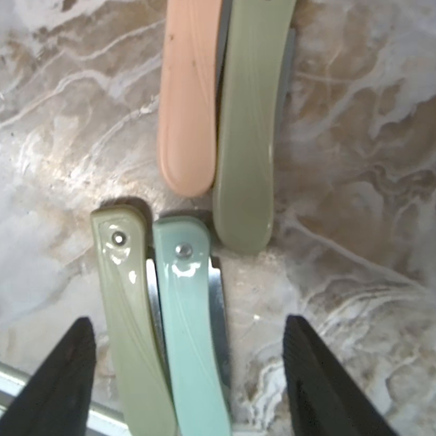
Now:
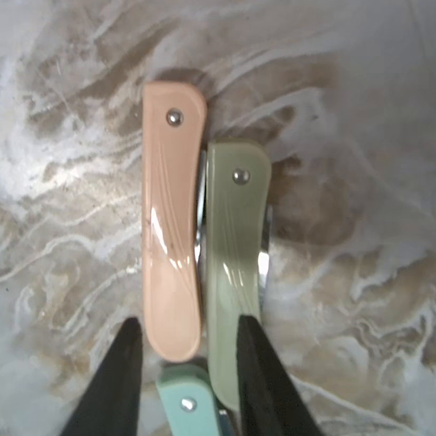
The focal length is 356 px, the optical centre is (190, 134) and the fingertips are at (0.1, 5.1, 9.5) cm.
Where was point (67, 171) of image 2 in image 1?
out of view
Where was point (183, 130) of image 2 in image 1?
out of view
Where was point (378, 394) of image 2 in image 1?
[391, 247]
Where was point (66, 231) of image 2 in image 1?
[81, 66]
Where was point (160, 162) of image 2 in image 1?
out of view
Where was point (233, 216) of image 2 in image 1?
[257, 35]
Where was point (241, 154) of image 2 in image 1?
out of view
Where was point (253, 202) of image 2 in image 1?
[278, 20]
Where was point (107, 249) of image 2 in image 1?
[123, 86]
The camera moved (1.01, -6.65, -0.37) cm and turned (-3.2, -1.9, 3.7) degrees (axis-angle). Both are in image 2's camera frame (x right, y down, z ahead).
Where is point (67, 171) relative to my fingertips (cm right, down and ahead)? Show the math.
In image 1: out of view, so can't triangulate
Depth by eye ≈ 13.9 cm
Right of the camera = (x − centre x) × depth / focal length = (67 − 190) × 13.9 / 356 = -4.8 cm
Down from the camera = (y − centre y) × depth / focal length = (171 − 134) × 13.9 / 356 = 1.4 cm
Offset = (right, down, depth) − fingertips = (-4.8, 1.4, 13.9) − (0.1, 5.1, 9.5) = (-4.9, -3.7, 4.4) cm
Between the fingers? no
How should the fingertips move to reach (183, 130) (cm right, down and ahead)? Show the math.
In image 1: out of view, so can't triangulate
Depth by eye ≈ 12.0 cm
Right of the camera = (x − centre x) × depth / focal length = (183 − 190) × 12.0 / 356 = -0.2 cm
Down from the camera = (y − centre y) × depth / focal length = (130 − 134) × 12.0 / 356 = -0.1 cm
Offset = (right, down, depth) − fingertips = (-0.2, -0.1, 12.0) − (0.1, 5.1, 9.5) = (-0.3, -5.2, 2.5) cm
Between the fingers? no
